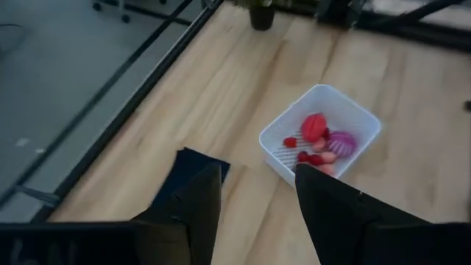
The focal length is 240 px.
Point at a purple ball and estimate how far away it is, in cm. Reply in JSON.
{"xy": [342, 143], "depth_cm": 47.0}
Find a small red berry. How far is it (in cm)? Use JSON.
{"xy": [290, 140], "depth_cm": 51.9}
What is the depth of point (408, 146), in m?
0.518
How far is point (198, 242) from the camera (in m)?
0.069
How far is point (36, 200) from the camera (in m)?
0.487
